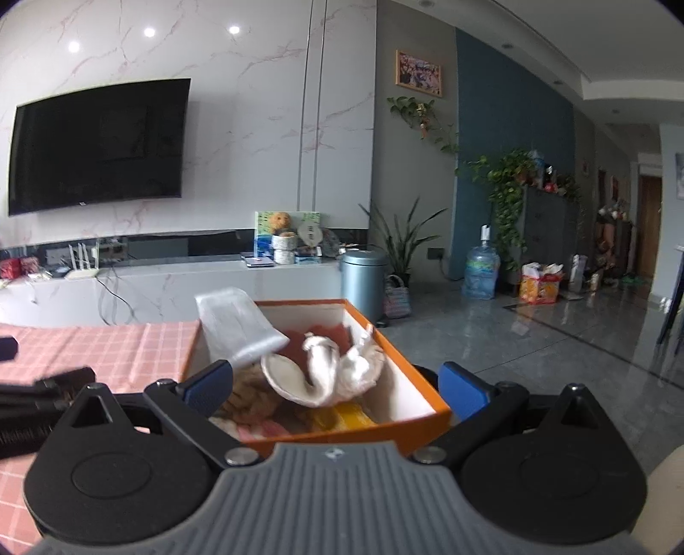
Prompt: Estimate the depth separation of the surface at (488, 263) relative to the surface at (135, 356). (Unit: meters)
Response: 1.80

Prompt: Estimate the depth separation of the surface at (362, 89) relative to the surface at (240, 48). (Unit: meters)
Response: 0.37

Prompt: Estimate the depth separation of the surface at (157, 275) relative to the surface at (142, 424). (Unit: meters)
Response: 1.36

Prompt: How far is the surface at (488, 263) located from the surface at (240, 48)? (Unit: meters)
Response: 2.30

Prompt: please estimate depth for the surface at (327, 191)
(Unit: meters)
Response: 1.94

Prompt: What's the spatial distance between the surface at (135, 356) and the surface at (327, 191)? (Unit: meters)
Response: 1.66

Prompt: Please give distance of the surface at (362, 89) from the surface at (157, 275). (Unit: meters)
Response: 1.70

